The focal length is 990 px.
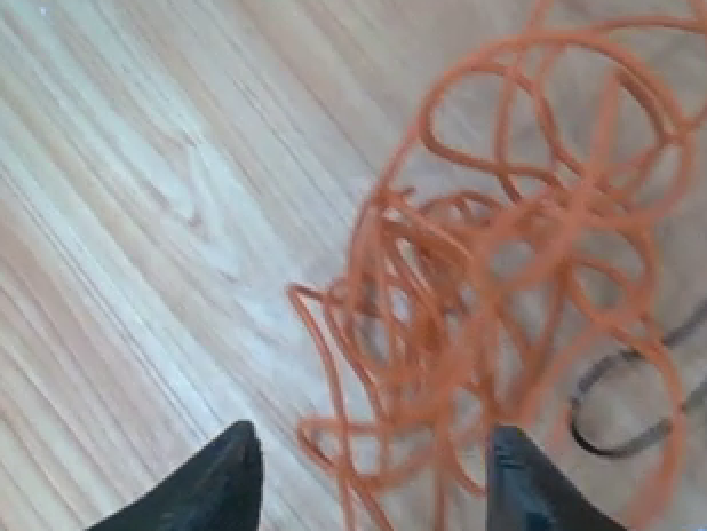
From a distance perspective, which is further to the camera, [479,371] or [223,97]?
[223,97]

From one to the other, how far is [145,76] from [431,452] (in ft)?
0.344

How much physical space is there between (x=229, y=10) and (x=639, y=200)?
0.099m

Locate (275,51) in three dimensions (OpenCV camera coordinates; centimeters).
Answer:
(-1.6, -4.6, 21.9)

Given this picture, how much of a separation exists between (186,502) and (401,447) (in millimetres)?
96

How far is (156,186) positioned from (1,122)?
0.138ft

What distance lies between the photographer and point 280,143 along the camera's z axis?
8.49 inches

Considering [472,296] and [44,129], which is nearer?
[472,296]

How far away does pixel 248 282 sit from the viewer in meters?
0.213

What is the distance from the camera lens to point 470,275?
200mm

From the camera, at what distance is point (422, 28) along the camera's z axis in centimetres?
21.2

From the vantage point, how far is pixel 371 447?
0.202 m

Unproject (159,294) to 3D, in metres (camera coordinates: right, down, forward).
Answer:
(-0.042, 0.007, 0.217)

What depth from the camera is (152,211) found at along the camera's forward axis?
221 mm

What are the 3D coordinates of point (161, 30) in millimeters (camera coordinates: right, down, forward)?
(-42, -52, 226)

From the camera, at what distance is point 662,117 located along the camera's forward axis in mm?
197

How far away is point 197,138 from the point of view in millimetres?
220

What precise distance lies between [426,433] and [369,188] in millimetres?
53

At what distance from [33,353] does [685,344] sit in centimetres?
14.0

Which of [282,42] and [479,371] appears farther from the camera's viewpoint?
[282,42]

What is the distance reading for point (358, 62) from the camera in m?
0.214
